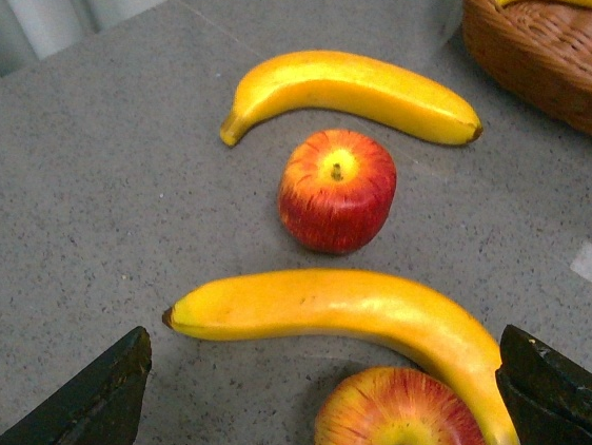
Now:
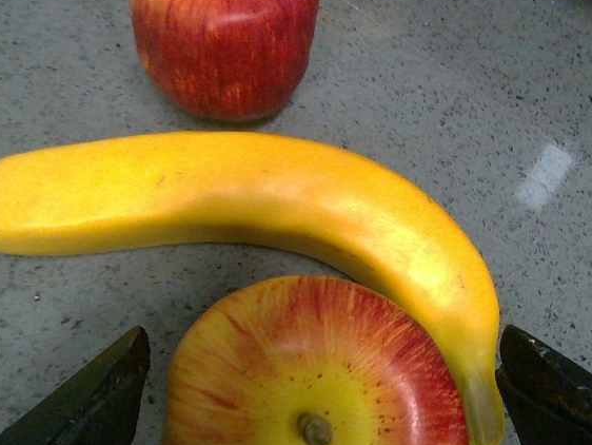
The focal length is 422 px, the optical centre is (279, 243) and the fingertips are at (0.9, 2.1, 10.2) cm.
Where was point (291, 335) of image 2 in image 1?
[392, 402]
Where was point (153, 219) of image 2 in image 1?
[297, 324]
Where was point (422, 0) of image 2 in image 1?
[465, 154]
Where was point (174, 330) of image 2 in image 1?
[300, 393]
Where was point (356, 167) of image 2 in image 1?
[422, 294]
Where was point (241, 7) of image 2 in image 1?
[353, 200]
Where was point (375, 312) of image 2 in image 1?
[437, 391]
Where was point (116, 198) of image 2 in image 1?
[276, 311]
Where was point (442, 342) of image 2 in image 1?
[478, 411]
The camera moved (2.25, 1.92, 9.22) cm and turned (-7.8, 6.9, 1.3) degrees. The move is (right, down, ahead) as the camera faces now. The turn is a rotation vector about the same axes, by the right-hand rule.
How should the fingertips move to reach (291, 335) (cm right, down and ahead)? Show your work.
In image 1: (392, 402)
Lens distortion: small
With the camera's turn undone = (392, 402) rotated by (7.8, -6.9, -1.3) degrees = (338, 334)
Disparity in x = 338 - 291 = 47 px
Pixels from centre = 338 - 279 = 59 px
Depth = (focal length * move right - pixels from centre * move ahead) / disparity = (422 * 2.25 - 59 * 9.22) / 47 = (949.5 - 543.98) / 47 = 405.52 / 47 = 8.6 cm
Right of the camera = (x - centre x) * depth / focal length = (291 - 279) * 8.6 / 422 = 0.2 cm
Down from the camera = (y - centre y) * depth / focal length = (335 - 243) * 8.6 / 422 = 1.9 cm
From the fingertips = (right, down, depth) - fingertips = (0.2, 1.9, 8.6) - (0.9, 2.1, 10.2) = (-0.7, -0.2, -1.6) cm
Between the fingers? yes
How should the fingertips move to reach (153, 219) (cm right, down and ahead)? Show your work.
In image 1: (297, 324)
Lens distortion: small
With the camera's turn undone = (297, 324) rotated by (7.8, -6.9, -1.3) degrees = (247, 266)
Disparity in x = 247 - 153 = 94 px
Pixels from centre = 247 - 279 = -32 px
Depth = (focal length * move right - pixels from centre * move ahead) / disparity = (422 * 2.25 - (-32) * 9.22) / 94 = (949.5 - (-295.04)) / 94 = 1244.54 / 94 = 13.2 cm
Right of the camera = (x - centre x) * depth / focal length = (153 - 279) * 13.2 / 422 = -3.9 cm
Down from the camera = (y - centre y) * depth / focal length = (219 - 243) * 13.2 / 422 = -0.8 cm
From the fingertips = (right, down, depth) - fingertips = (-3.9, -0.8, 13.2) - (0.9, 2.1, 10.2) = (-4.8, -2.9, 3.0) cm
Between the fingers? no
